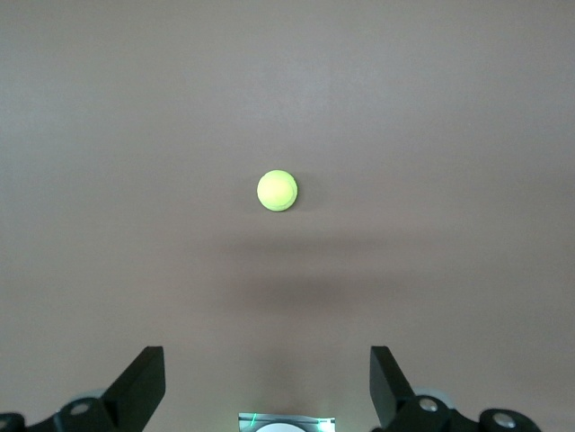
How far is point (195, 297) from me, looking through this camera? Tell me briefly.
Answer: Somewhere near 0.655 meters.
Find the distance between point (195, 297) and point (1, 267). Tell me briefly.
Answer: Around 0.396 meters, point to point.
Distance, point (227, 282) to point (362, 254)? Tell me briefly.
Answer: About 0.250 meters apart.
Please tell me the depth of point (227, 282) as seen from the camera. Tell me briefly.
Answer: Around 0.643 meters.
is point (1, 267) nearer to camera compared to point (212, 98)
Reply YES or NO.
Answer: NO
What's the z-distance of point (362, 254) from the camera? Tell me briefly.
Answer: Close to 0.610 meters.
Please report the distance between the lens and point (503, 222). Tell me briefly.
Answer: About 0.578 meters from the camera.
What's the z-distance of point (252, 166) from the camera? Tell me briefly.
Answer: 0.599 meters.
